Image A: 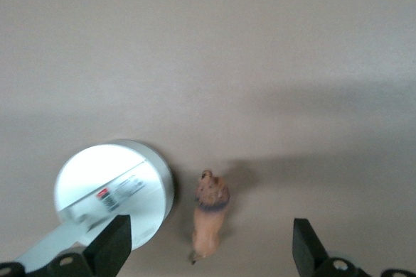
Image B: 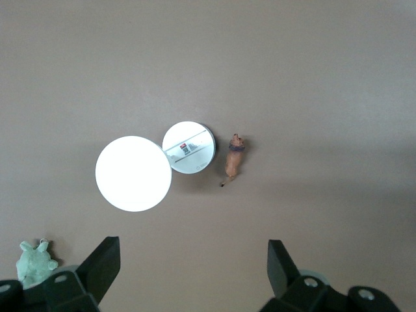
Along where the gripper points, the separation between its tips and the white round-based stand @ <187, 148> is 41.6cm.
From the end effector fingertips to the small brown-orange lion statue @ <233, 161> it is 37.6cm.
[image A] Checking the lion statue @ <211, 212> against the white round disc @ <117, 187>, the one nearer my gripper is the lion statue.
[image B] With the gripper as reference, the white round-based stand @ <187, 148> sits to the left.
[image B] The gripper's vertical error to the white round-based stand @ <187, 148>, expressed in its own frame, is 4.9cm up.
